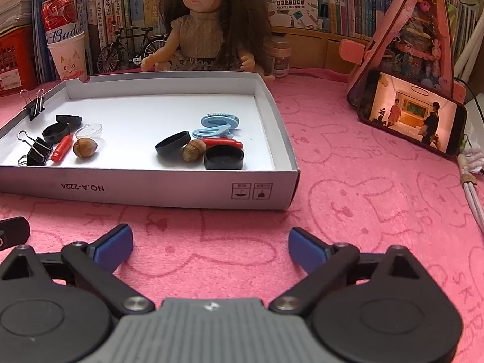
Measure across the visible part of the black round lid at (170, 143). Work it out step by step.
True size ≈ 3.3 cm
Edges: (156, 151), (189, 135)
Size in the image = √((189 − 156)² + (151 − 135)²) = 37 px
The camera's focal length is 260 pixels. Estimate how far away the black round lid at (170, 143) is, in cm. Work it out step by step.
Depth = focal length × true size / size in the image = 260 × 3.3 / 37 = 23.2 cm
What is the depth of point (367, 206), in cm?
18.4
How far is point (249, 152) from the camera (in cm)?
24.2
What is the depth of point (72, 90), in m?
0.356
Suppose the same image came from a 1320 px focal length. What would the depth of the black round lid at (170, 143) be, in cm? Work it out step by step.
Depth = focal length × true size / size in the image = 1320 × 3.3 / 37 = 117.7 cm
